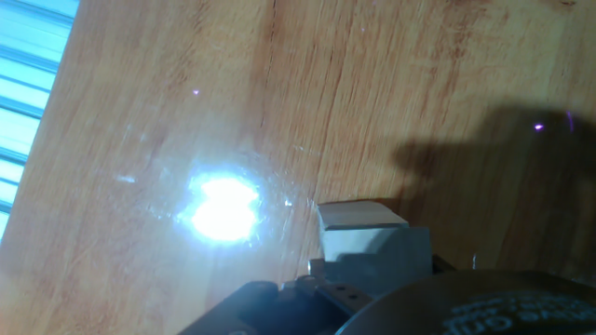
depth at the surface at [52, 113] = 15.3 inches
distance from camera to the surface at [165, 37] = 15.4 inches
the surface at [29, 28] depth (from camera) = 15.4 inches
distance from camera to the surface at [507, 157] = 15.4 inches
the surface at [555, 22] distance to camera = 15.6 inches
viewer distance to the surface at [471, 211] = 15.4 inches
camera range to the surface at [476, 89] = 15.5 inches
